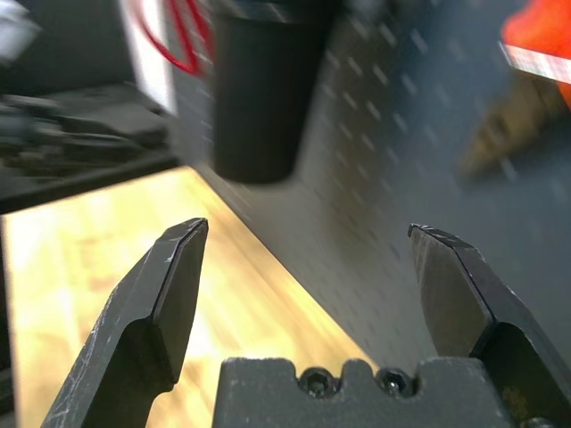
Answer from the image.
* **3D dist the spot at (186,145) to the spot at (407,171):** 47.7 centimeters
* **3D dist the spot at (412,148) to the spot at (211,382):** 26.5 centimeters
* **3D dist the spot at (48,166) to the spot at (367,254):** 77.2 centimeters
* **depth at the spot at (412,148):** 23.2 centimeters
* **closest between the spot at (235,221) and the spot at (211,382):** the spot at (211,382)
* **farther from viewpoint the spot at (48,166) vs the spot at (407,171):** the spot at (48,166)
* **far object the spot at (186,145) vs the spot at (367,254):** the spot at (186,145)
